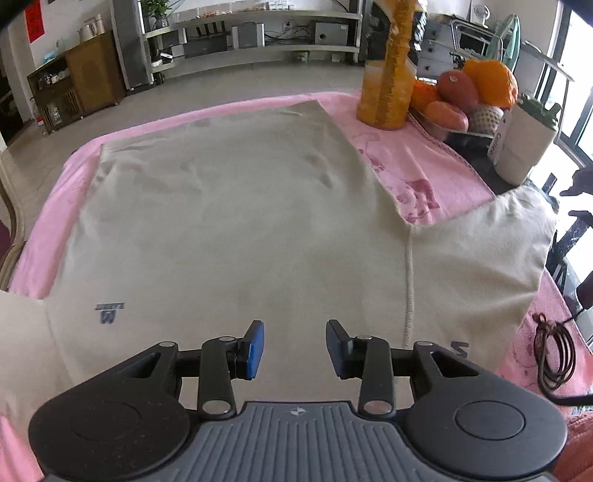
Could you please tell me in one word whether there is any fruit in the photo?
Yes

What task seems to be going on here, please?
The gripper seems to be about to fold or straighten a garment that is laid out flat.

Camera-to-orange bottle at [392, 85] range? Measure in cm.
33.3 centimetres

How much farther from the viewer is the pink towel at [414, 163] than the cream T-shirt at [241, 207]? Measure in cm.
5.8 centimetres

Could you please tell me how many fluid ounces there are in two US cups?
There are 16 US fluid ounces in two US cups.

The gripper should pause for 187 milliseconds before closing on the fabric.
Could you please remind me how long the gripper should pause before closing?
187 milliseconds

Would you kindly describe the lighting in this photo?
The scene is brightly lit, with daylight coming in from the windows on the right.

